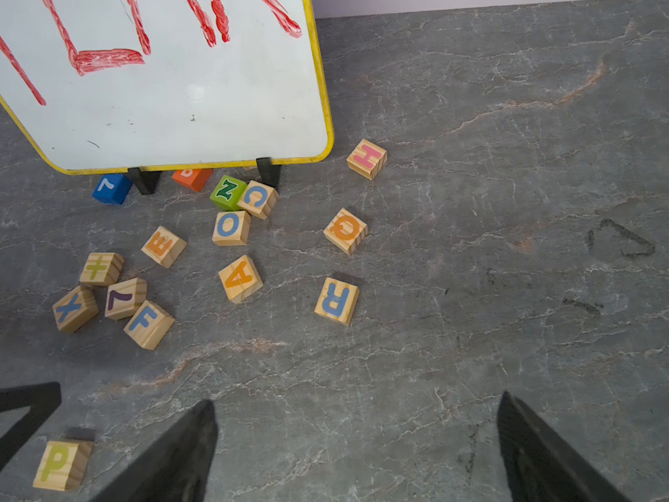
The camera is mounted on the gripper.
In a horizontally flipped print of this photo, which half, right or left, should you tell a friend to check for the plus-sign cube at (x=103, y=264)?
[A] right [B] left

A

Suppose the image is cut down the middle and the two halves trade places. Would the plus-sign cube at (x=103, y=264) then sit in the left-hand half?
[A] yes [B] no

B

